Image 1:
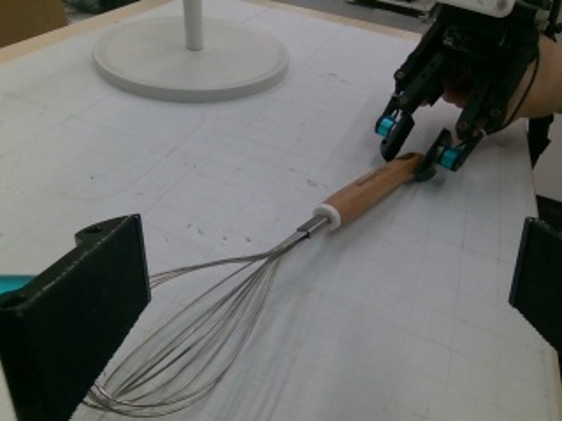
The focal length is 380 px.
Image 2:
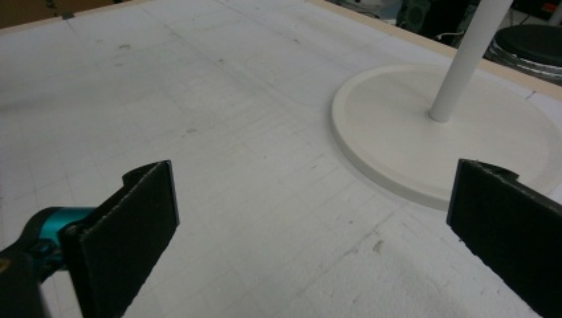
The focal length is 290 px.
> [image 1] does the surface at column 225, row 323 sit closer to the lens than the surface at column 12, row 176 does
yes
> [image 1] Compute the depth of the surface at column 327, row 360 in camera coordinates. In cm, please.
18.6 centimetres
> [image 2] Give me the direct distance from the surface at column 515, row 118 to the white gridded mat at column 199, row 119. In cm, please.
30.8 centimetres
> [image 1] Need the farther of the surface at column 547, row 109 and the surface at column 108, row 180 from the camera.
the surface at column 547, row 109
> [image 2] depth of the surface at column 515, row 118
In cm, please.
27.1 centimetres
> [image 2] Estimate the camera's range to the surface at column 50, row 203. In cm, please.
22.6 centimetres
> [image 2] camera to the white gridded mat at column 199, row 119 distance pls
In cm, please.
29.7 centimetres
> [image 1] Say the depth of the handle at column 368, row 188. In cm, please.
25.8 centimetres
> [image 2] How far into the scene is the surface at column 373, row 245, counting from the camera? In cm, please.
19.6 centimetres
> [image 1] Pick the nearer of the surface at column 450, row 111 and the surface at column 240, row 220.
the surface at column 240, row 220
